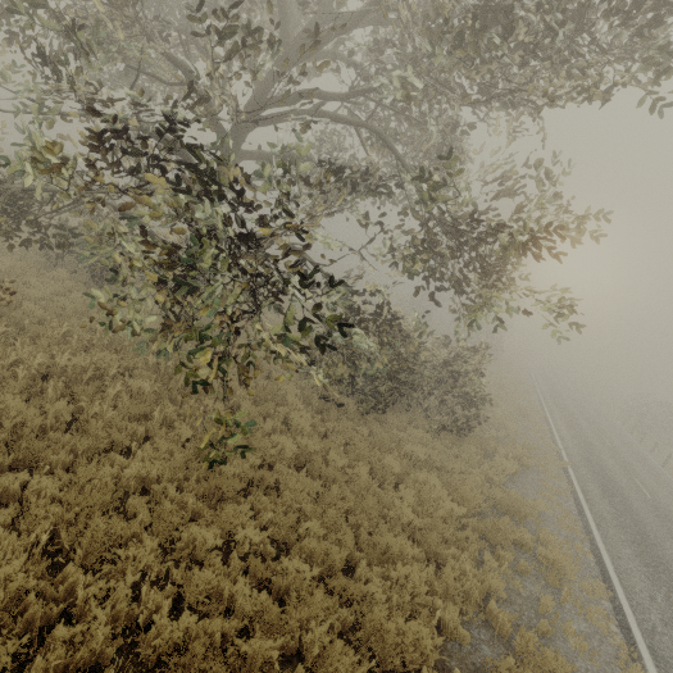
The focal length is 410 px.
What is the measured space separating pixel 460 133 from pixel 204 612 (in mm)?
9667

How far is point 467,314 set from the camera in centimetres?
964

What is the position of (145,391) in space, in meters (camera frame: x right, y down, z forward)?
(-4.16, 1.17, 9.20)

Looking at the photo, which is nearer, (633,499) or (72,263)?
(72,263)

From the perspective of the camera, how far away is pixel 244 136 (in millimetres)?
9795

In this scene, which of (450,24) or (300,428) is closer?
(450,24)

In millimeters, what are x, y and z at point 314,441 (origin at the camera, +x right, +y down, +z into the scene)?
(-503, 2491, 10077)

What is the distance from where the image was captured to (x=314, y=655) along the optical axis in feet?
17.6

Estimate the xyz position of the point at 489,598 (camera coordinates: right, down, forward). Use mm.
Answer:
(2918, 4938, 8082)

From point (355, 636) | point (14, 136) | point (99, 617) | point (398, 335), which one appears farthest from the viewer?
point (14, 136)

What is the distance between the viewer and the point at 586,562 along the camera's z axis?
10926 mm

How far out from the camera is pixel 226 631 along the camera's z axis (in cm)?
541

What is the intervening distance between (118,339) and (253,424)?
6.48 meters

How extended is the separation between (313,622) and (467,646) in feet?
9.39

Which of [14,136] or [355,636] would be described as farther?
[14,136]

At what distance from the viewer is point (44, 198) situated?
1005 cm

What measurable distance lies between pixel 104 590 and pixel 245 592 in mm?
1670

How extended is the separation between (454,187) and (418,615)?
6.95 m

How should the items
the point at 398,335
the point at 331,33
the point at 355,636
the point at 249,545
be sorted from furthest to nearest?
the point at 398,335 → the point at 331,33 → the point at 249,545 → the point at 355,636

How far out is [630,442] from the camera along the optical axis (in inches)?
1144

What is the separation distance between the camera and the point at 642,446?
102ft

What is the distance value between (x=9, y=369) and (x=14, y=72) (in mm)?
5457
